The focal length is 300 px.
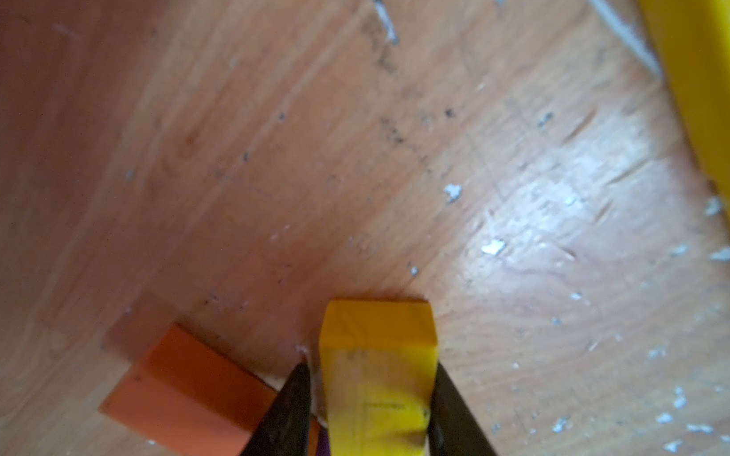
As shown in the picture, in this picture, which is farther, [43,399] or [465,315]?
[43,399]

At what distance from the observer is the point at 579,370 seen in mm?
91

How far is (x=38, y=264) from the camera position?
0.084 m

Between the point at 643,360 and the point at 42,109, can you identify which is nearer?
the point at 42,109

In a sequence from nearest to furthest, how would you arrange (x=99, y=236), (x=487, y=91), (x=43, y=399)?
(x=487, y=91) → (x=99, y=236) → (x=43, y=399)

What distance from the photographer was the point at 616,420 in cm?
10.0

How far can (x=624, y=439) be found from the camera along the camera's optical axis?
105mm

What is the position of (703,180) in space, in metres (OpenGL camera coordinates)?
(0.072, 0.010, -0.062)

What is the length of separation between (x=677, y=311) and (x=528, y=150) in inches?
2.44

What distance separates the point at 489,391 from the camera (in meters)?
0.097

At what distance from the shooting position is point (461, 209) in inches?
2.70

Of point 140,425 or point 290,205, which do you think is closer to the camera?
point 290,205

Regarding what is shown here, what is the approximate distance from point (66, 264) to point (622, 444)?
0.183 m

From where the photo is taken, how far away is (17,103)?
63 mm

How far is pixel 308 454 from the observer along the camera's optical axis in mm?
96

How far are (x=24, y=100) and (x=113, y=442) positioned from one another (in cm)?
12.6

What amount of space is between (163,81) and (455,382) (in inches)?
4.22

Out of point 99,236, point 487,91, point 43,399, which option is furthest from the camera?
point 43,399

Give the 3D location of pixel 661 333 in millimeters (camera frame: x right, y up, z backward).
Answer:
(81, -27, -82)

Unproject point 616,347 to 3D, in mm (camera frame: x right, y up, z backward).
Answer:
(71, -31, -86)

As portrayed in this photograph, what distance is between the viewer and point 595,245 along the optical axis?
0.071m

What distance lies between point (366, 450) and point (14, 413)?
13.8 centimetres

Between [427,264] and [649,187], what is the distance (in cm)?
5.0
